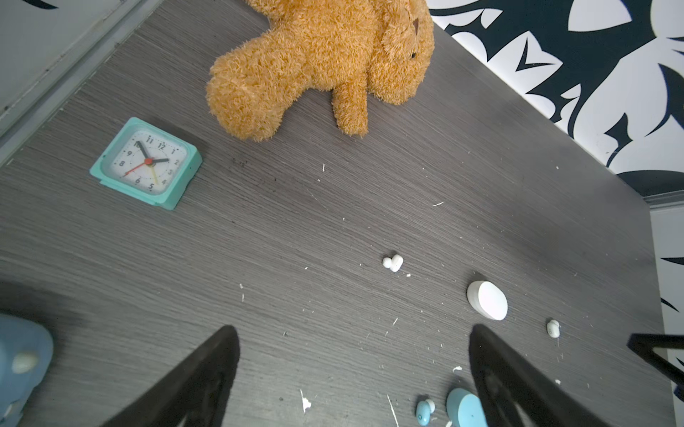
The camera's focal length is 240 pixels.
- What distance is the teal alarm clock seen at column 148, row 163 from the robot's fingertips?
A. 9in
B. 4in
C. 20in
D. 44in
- A.
